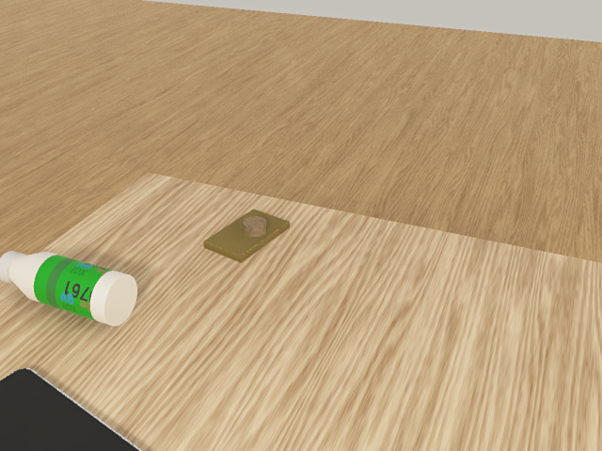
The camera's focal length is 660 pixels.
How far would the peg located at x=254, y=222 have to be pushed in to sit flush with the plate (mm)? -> 11
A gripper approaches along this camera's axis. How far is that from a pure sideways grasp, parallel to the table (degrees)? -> 31
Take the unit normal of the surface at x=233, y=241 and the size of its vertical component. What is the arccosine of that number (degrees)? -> 0
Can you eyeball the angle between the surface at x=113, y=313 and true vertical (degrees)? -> 0
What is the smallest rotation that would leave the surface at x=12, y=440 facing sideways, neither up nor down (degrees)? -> 90
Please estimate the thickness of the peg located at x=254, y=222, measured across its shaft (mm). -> 25
